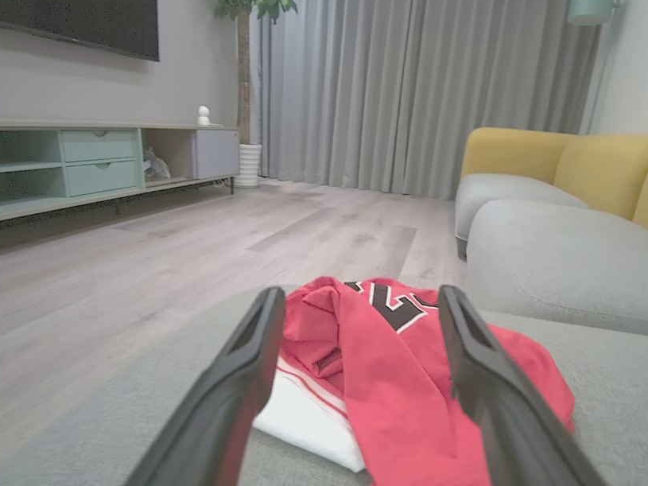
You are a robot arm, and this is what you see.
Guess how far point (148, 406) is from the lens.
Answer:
0.30m.
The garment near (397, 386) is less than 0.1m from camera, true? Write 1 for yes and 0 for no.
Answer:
0
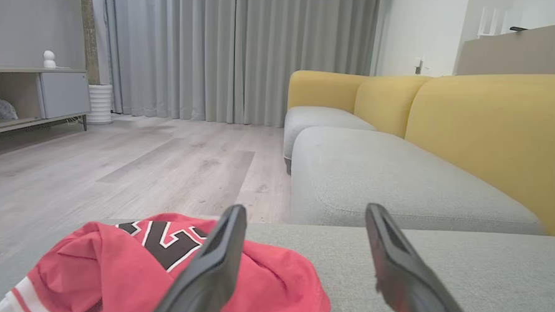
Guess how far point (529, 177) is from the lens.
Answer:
0.75m.
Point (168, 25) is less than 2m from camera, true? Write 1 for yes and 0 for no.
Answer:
0
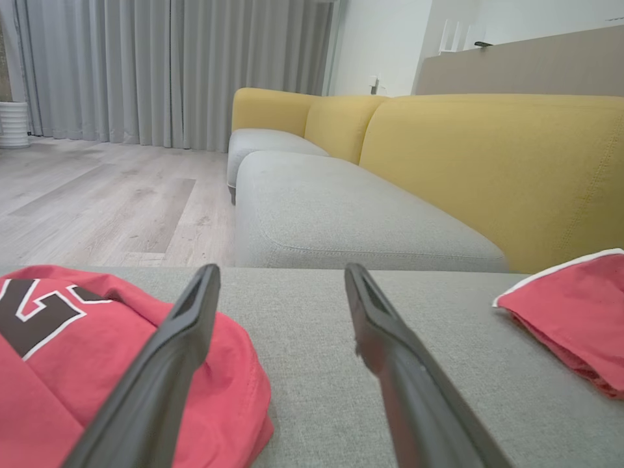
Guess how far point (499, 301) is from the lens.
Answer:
0.35m.
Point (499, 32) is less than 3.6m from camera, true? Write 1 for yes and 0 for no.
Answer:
1
